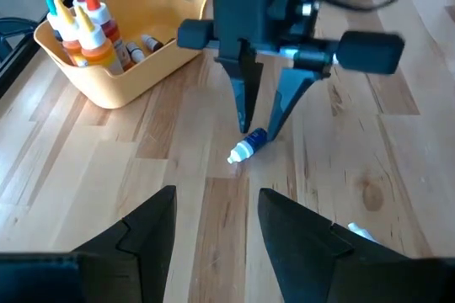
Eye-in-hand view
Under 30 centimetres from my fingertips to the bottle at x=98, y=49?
Yes
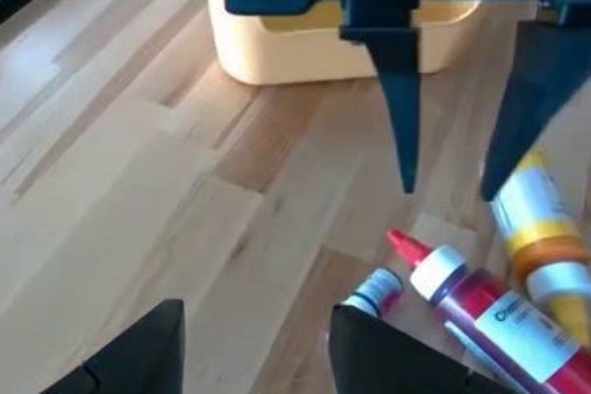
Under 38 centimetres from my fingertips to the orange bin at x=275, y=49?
Yes
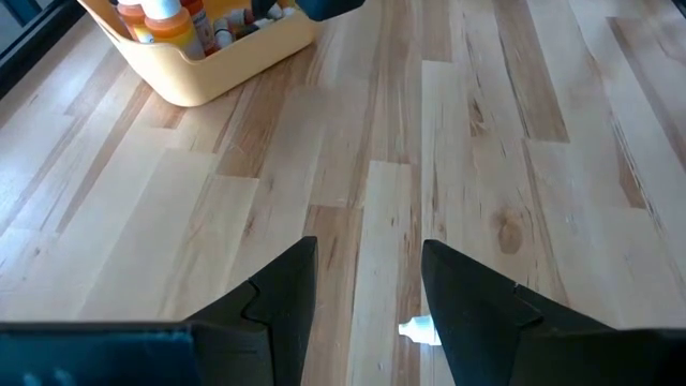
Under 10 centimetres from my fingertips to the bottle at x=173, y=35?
No
